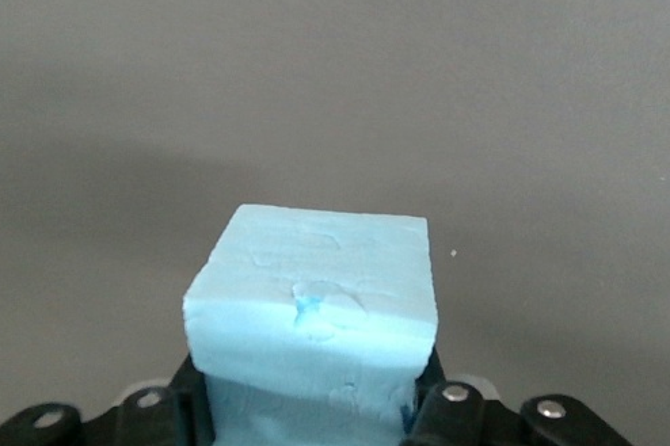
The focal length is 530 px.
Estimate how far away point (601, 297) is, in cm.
35.2
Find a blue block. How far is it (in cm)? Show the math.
Position in the image: (312, 313)
Edge pixels: (190, 349), (430, 349)
Size in the image = 430 − 190 = 240 px
Real size ≈ 5.6 cm
Depth = focal length × real size ÷ size in the image = 530 × 5.6 ÷ 240 = 12.4 cm
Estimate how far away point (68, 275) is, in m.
0.353
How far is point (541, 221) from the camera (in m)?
0.339
